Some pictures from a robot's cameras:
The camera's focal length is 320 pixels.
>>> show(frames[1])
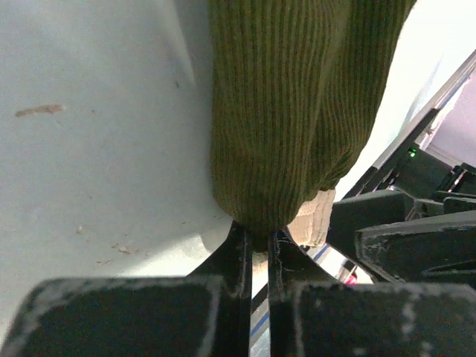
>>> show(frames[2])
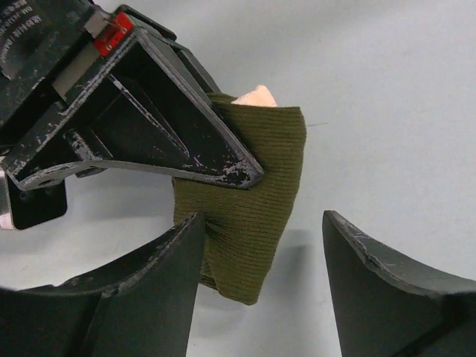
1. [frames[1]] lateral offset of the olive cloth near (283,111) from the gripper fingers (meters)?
right by 0.006 meters
